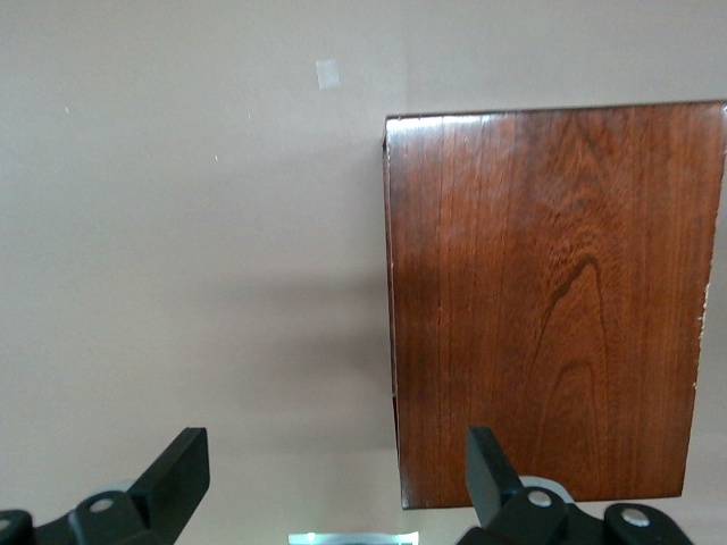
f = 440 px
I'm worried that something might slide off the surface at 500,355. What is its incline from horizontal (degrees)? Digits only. 1
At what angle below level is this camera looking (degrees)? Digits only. 78
